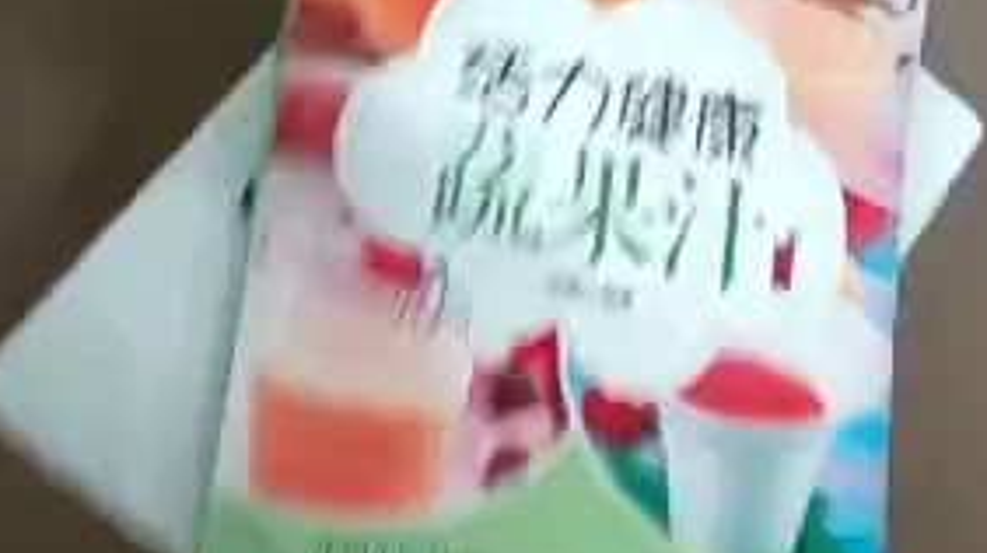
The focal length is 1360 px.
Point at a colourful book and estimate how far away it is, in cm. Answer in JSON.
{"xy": [547, 530], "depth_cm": 33.9}
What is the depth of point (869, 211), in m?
0.382
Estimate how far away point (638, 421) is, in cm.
35.1
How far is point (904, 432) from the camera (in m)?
0.432
